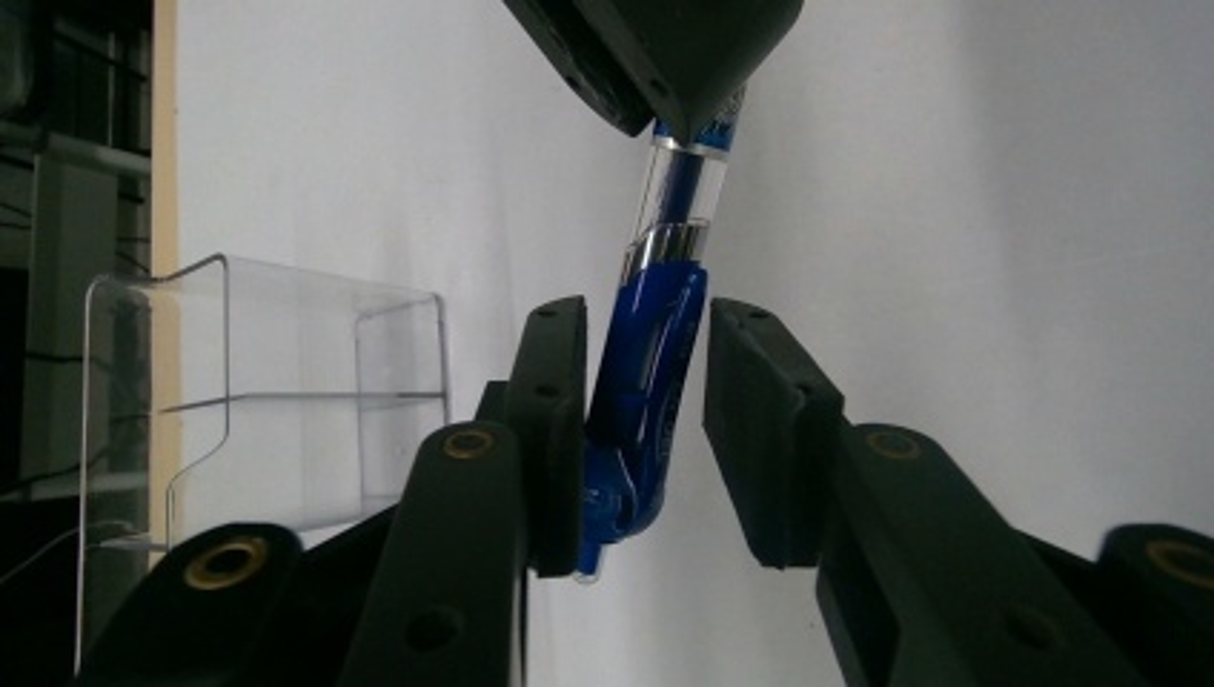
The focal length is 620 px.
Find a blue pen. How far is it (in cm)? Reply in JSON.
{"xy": [662, 279], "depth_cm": 8.5}
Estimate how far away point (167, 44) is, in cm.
46.4
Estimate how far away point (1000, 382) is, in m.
0.149
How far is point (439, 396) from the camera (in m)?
0.248
